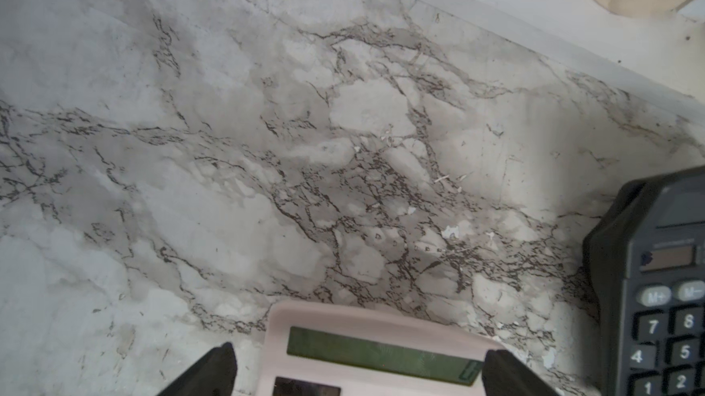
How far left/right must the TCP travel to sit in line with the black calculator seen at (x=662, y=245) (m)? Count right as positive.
0.157

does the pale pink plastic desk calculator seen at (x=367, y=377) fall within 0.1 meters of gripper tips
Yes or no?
Yes.

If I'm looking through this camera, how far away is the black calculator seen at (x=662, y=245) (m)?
0.138

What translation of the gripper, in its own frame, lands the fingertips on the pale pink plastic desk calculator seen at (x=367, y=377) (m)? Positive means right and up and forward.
0.005, -0.043, 0.022

